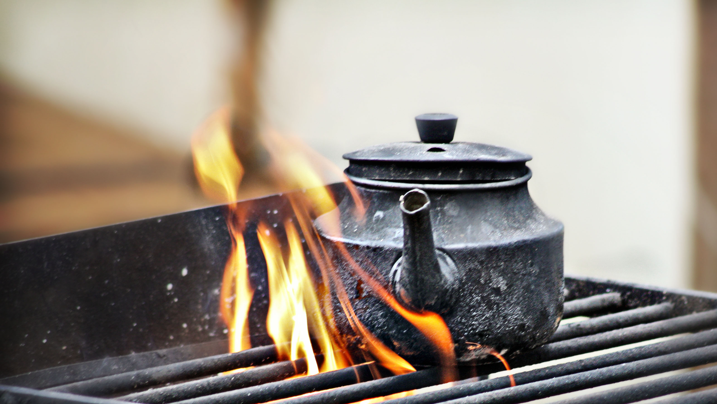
The true width of the black kettle is 18 cm.
From one end to the other, the kettle lid is roughly 13 cm.
